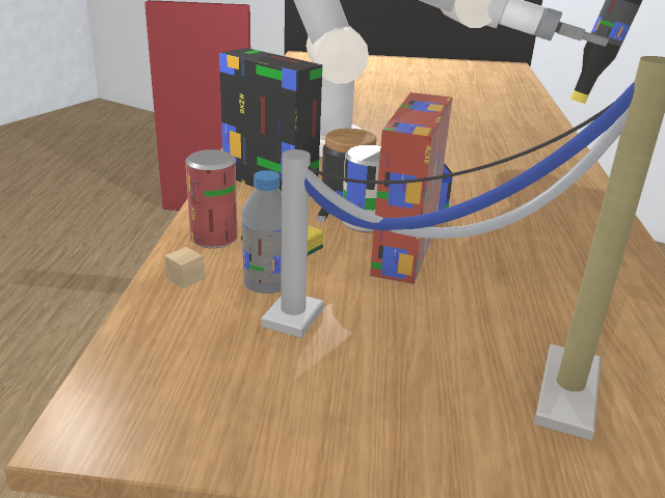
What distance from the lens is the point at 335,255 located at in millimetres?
909

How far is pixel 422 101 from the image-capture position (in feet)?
2.89

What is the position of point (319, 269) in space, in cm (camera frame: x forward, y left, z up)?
(87.6, 1.7, -2.7)

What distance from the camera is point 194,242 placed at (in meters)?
0.91

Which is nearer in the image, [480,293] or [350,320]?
[350,320]

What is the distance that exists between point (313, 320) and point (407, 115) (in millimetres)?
276

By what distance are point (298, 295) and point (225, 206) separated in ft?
0.68

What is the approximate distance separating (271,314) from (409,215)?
0.21 m

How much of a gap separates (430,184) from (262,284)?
0.24 metres

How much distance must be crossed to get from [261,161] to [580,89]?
25.97 inches

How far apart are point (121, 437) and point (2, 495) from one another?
127.5 centimetres

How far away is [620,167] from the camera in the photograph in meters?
0.56

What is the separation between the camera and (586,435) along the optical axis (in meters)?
0.62

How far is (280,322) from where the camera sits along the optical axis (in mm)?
742

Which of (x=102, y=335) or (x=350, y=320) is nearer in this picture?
(x=102, y=335)

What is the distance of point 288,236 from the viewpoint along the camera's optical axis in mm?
707

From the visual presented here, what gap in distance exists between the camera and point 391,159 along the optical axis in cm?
78.5

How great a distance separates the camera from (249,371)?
26.99 inches

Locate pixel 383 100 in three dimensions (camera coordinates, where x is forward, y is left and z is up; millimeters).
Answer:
(1579, -120, 351)

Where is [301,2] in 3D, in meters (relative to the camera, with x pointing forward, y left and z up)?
(1.117, 0.052, 0.413)
